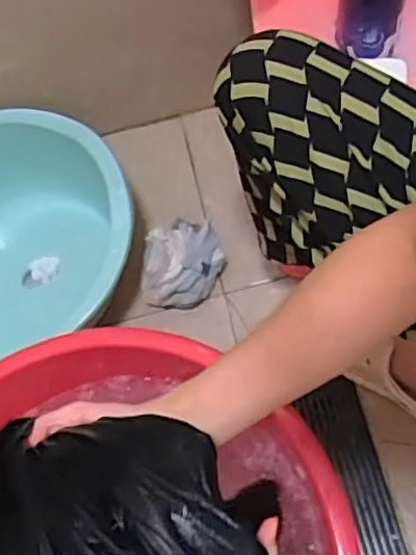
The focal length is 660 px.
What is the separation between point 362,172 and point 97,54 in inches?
20.83

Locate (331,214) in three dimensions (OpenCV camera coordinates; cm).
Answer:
(10.8, -5.6, 56.5)

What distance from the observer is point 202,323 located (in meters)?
0.952

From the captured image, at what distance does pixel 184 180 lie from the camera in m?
1.065

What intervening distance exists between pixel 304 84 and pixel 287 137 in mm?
46

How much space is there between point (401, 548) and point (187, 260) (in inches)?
17.54

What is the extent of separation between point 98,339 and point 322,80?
37.7 cm

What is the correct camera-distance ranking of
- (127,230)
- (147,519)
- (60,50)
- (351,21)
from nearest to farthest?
(147,519), (351,21), (127,230), (60,50)

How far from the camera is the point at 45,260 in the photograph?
996 mm

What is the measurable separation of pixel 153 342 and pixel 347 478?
31.6 centimetres

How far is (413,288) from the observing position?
44.1 centimetres

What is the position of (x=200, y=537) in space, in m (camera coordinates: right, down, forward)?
(-0.004, 0.157, 0.415)

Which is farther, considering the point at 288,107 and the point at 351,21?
the point at 351,21

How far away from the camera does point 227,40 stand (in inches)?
37.07

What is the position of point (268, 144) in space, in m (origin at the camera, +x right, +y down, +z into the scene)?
(0.052, -0.114, 0.552)

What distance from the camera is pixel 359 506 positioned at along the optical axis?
83.0 centimetres

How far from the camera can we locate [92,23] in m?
0.856

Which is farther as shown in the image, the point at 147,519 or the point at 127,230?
the point at 127,230

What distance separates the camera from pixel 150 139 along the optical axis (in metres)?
1.069

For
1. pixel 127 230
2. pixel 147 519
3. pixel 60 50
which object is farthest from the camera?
pixel 60 50

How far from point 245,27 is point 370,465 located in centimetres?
63.0

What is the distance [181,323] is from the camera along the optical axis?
37.40 inches
